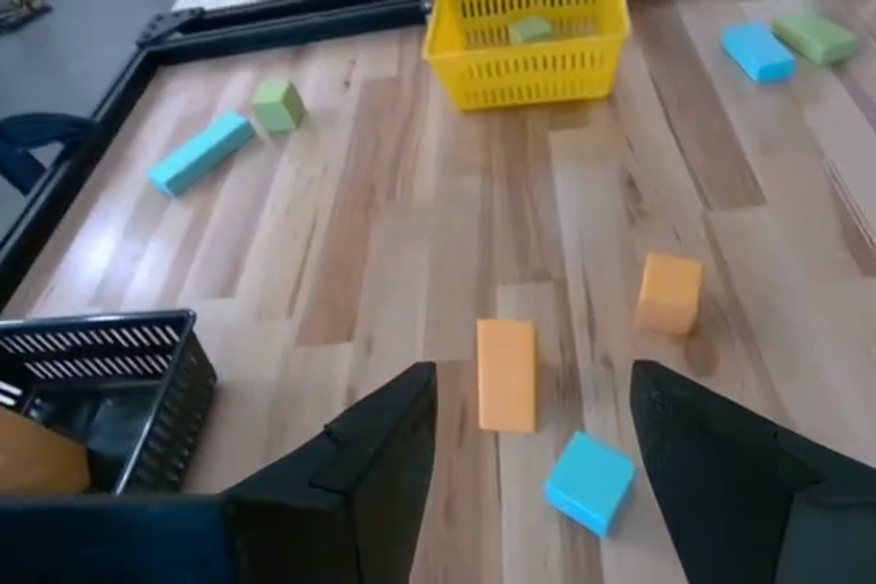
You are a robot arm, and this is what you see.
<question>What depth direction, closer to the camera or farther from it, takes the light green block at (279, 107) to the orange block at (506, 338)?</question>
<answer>closer</answer>
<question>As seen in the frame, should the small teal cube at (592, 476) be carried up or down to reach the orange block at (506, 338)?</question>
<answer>up</answer>
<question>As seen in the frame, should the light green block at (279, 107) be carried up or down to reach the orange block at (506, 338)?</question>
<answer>down</answer>
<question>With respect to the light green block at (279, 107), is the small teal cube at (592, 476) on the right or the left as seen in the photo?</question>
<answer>right</answer>
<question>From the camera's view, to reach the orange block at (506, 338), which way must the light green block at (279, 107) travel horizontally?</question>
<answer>right</answer>
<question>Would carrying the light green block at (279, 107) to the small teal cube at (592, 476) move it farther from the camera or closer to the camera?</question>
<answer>closer</answer>
